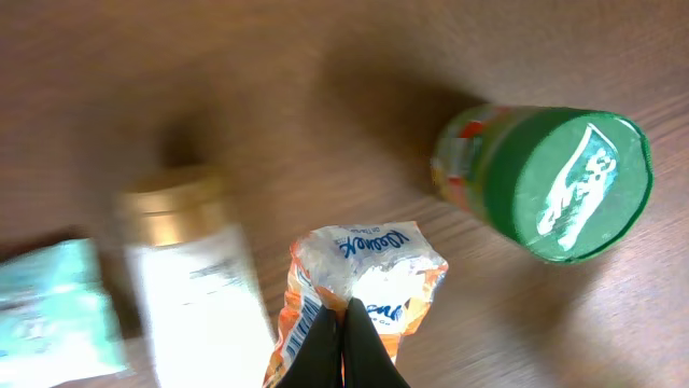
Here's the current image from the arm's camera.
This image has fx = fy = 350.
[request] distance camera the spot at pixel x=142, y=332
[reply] about 219 mm
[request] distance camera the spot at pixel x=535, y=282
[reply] about 262 mm
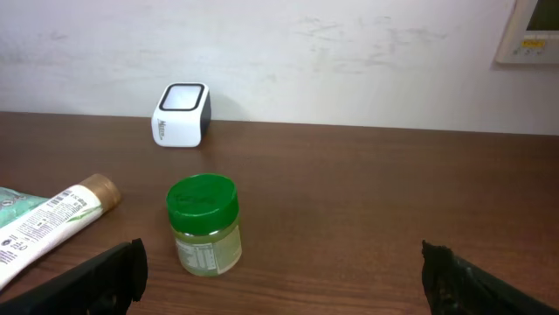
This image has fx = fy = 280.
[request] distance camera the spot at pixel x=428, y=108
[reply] about 584 mm
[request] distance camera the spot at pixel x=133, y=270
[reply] about 92 mm
